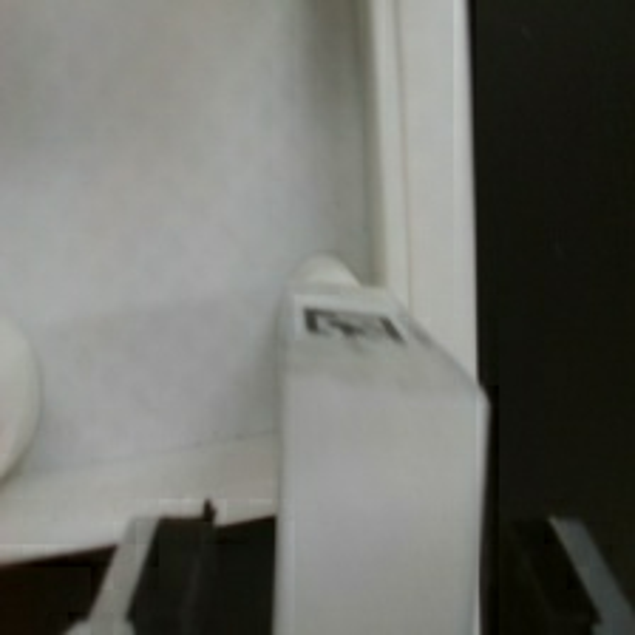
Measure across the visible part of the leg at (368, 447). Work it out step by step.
True span ≈ 3.5 cm
Edge pixels: (279, 446), (486, 449)
Span in the image = sqrt((486 - 279)^2 + (449 - 446)^2) = 207 px
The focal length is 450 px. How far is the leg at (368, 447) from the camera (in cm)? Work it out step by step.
Distance = focal length * true span / span in the image = 450 * 3.5 / 207 = 7.6 cm
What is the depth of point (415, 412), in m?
0.073
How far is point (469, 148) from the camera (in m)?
0.135
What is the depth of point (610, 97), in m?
0.169
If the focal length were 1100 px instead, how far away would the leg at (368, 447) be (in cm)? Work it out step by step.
Distance = focal length * true span / span in the image = 1100 * 3.5 / 207 = 18.6 cm
